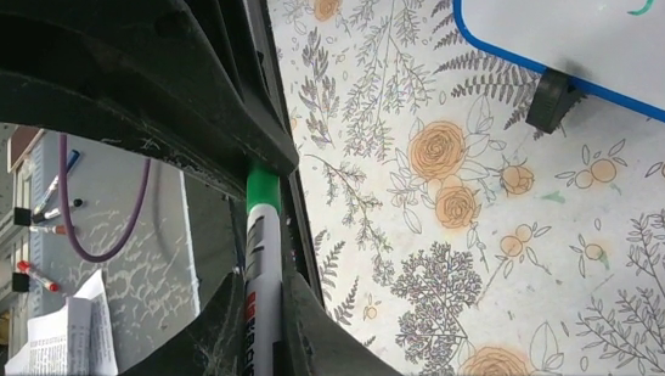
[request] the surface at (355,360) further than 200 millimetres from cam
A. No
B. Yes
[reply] A
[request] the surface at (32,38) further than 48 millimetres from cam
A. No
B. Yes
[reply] B
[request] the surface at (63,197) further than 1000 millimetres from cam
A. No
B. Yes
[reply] A
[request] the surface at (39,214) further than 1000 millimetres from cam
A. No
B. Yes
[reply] A
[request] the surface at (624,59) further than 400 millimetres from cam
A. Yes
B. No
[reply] B
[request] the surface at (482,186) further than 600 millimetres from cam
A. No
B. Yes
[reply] A
